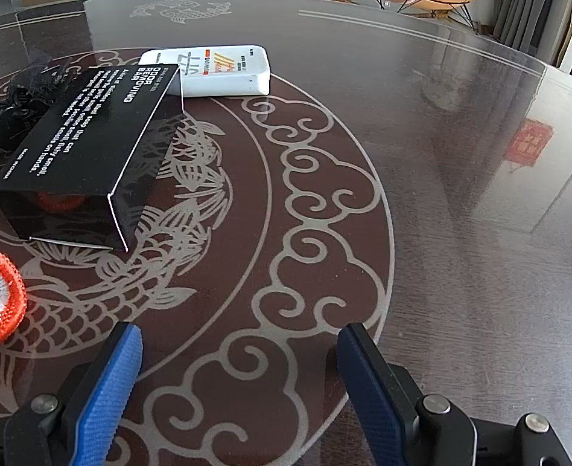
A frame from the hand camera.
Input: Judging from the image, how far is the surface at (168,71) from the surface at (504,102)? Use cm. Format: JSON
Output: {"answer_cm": 27.1}
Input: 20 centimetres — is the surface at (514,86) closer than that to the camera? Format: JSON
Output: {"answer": false}
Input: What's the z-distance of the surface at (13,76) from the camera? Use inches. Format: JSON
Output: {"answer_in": 9.4}
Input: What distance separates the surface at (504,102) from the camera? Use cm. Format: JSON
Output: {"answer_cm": 27.0}
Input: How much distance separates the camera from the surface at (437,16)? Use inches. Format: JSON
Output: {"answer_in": 70.9}
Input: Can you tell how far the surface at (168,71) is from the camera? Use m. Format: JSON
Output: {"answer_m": 0.170}
